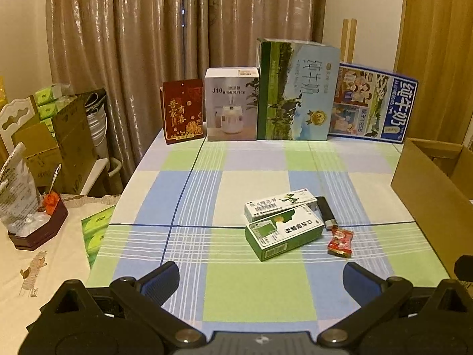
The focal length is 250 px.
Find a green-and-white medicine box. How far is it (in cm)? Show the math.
Location: (280, 233)
Edge pixels: (250, 244), (317, 217)
Apparent span = √((317 − 250)² + (244 − 217)²) = 72 px
Physical span ≈ 11.9 cm
Depth = focal length × physical span / apparent span = 250 × 11.9 / 72 = 41.3 cm
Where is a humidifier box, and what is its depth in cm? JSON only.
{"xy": [231, 89], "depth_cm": 56.8}
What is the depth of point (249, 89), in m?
0.57
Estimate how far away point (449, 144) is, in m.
0.47
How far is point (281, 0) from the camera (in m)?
1.12
